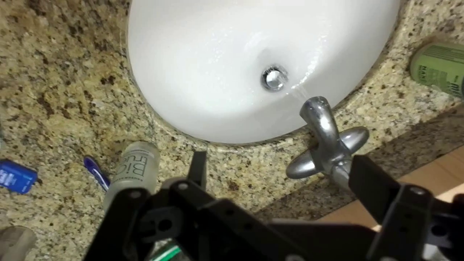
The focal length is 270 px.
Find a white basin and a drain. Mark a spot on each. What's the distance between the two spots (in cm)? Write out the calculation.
White basin: pixel (181, 72), depth ≈ 41.4 cm
Drain: pixel (274, 79), depth ≈ 44.6 cm
Difference in the image plane ≈ 15.0 cm
Depth difference = 44.6 − 41.4 = 3.2 cm
Straight-line distance = √(difference in the image plane² + depth difference²) = √(15.0² + 3.2²) = 15.3 cm
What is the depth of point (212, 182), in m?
0.47
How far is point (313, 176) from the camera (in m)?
0.50
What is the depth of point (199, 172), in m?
0.13
